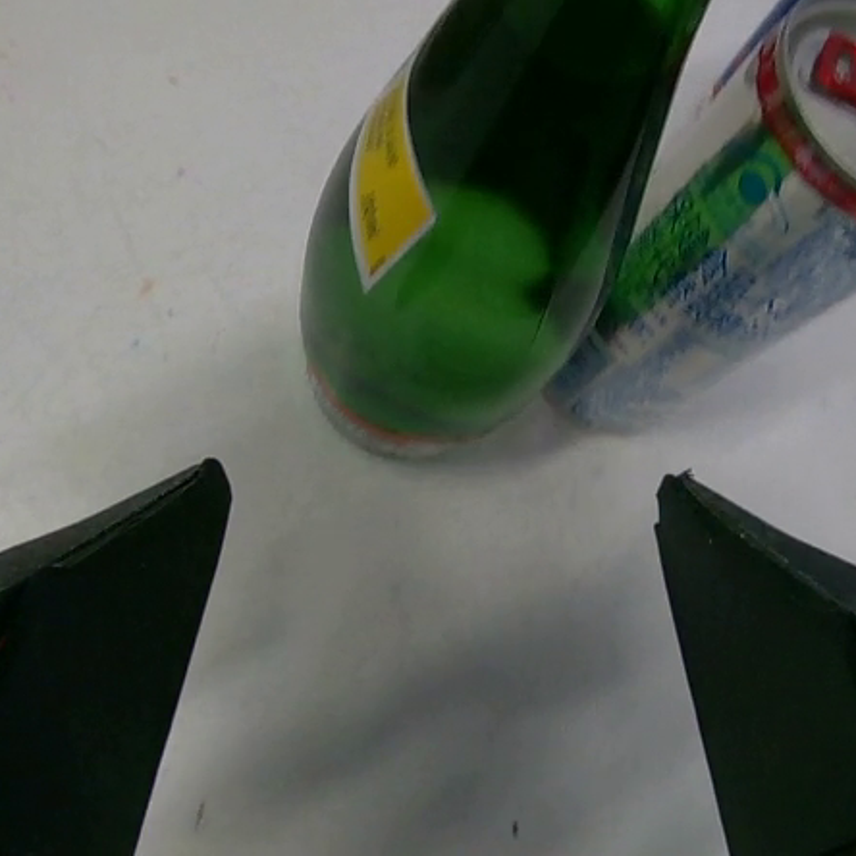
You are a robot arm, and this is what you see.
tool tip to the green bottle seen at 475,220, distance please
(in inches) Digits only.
2.1
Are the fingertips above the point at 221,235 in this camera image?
no
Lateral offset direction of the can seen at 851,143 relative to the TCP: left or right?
right
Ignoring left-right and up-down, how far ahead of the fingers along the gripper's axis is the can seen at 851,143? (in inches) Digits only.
1.6
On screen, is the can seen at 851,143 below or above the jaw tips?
above
